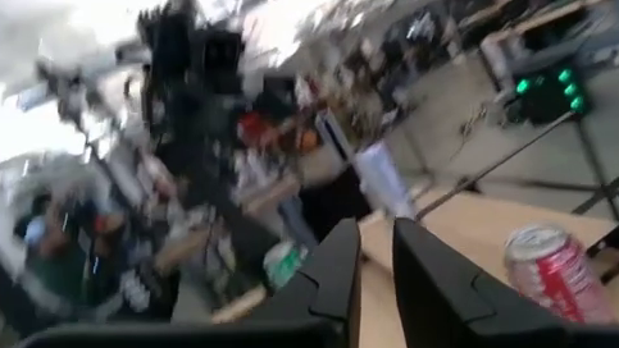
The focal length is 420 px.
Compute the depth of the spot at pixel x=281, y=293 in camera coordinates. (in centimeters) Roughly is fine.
7 cm
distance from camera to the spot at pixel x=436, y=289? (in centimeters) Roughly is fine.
7 cm
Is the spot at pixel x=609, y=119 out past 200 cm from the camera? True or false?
true
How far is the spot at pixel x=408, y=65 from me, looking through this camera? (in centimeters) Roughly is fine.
438 cm
